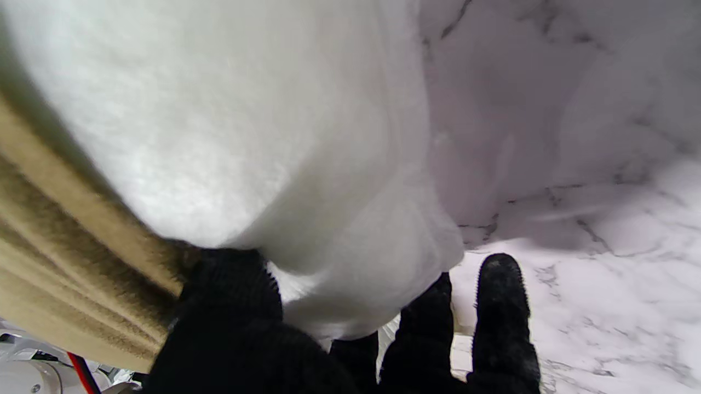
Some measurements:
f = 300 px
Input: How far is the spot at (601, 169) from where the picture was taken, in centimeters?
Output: The z-distance from the camera to the spot at (601, 169) is 9.7 centimeters.
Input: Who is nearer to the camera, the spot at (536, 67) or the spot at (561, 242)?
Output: Depth-wise, of the spot at (536, 67) and the spot at (561, 242), the nearer is the spot at (536, 67).
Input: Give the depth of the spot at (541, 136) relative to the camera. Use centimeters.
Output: From where the picture was taken, the spot at (541, 136) is about 9.7 centimeters away.
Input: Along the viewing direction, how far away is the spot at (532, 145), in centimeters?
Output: Looking through the camera, the spot at (532, 145) is about 10.1 centimeters away.
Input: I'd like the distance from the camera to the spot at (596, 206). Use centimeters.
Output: The z-distance from the camera to the spot at (596, 206) is 10.8 centimeters.
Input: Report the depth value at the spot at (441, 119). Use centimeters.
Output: The distance from the camera to the spot at (441, 119) comes out to 10.8 centimeters.
